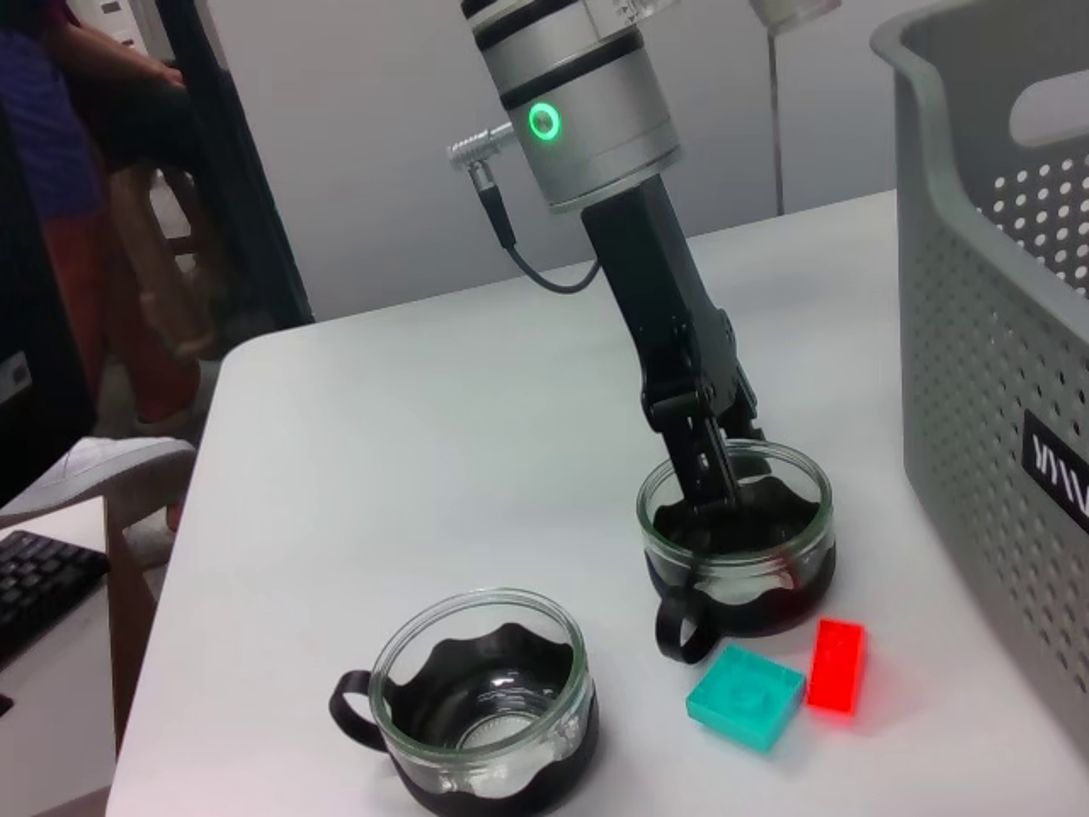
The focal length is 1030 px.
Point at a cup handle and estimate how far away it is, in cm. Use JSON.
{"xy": [683, 605], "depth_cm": 37.9}
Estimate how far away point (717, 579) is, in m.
0.378
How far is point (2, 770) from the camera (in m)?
0.687
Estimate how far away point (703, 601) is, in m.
0.383
